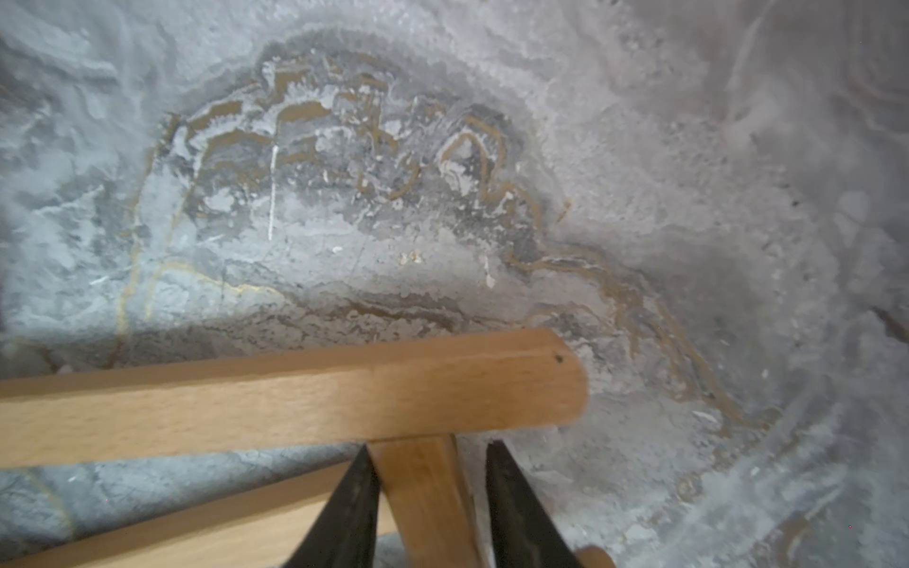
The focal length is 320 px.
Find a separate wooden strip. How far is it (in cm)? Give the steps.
Pixel: (418, 464)
Edges: (393, 514), (468, 493)
Apparent size = sqrt((468 - 393)^2 + (514 - 493)^2) = 78 px
Actual size: about 2.1 cm
Depth = focal length * actual size / apparent size = 320 * 2.1 / 78 = 8.6 cm
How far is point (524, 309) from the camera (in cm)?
10.6
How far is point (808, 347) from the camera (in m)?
0.11
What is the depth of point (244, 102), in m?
0.09
